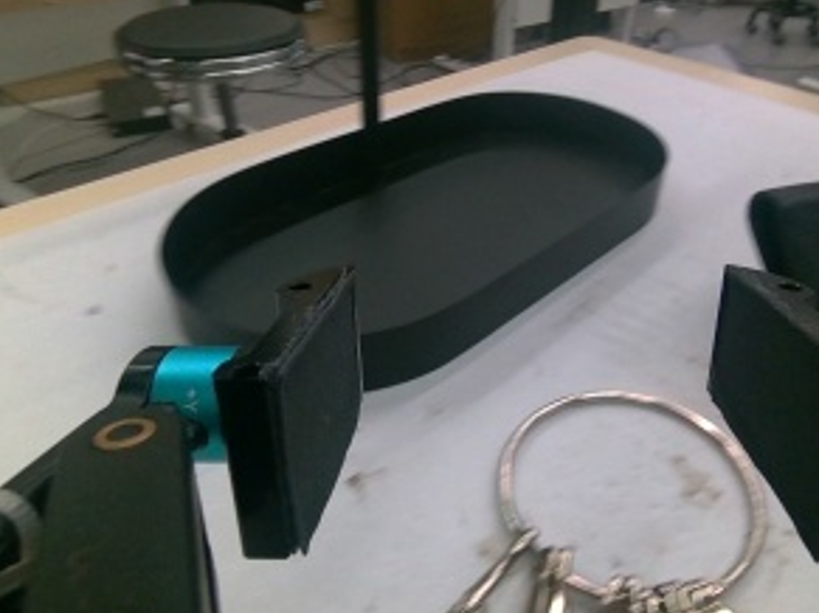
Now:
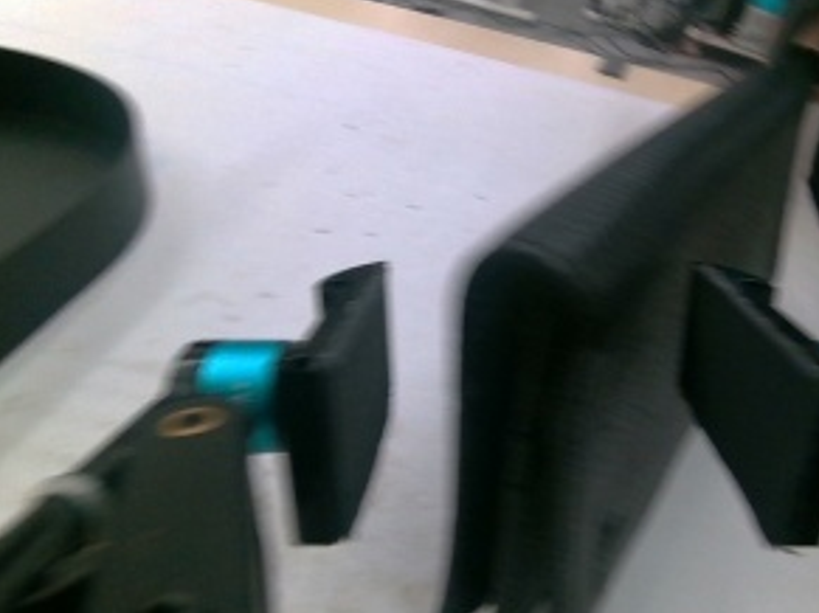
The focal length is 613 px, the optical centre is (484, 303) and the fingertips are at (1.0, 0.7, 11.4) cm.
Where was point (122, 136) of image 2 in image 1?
[659, 165]
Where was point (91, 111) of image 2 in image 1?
[634, 148]
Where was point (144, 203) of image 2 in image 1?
[659, 204]
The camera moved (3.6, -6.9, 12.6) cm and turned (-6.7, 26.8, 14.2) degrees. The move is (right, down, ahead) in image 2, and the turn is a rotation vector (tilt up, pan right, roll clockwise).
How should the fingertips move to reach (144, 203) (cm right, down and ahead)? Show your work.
Match in image 1: (659, 204)
Lens distortion: small
Without the rotation = (659, 204) rotated by (6.7, -26.8, -14.2) degrees = (330, 125)
Disparity in x = 330 - 144 = 186 px
Pixels from centre = 330 - 484 = -154 px
Depth = (focal length × move right - pixels from centre × move ahead) / disparity = (613 × 3.6 - (-154) × 12.6) / 186 = (2206.8 - (-1940.4)) / 186 = 4147.2 / 186 = 22.3 cm
Right of the camera = (x - centre x) × depth / focal length = (144 - 484) × 22.3 / 613 = -12.4 cm
Down from the camera = (y - centre y) × depth / focal length = (203 - 303) × 22.3 / 613 = -3.6 cm
From the fingertips = (right, down, depth) - fingertips = (-12.4, -3.6, 22.3) - (1.0, 0.7, 11.4) = (-13.4, -4.3, 10.9) cm
Is that point where the fingertips would close? no
